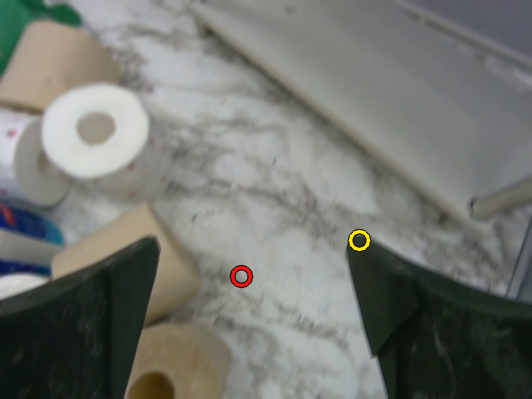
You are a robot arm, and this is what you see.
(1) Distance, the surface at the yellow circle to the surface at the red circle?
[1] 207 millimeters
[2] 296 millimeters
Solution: 2
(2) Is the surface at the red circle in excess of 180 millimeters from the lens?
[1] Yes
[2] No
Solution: 1
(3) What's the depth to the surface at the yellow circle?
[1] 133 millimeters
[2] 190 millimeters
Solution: 1
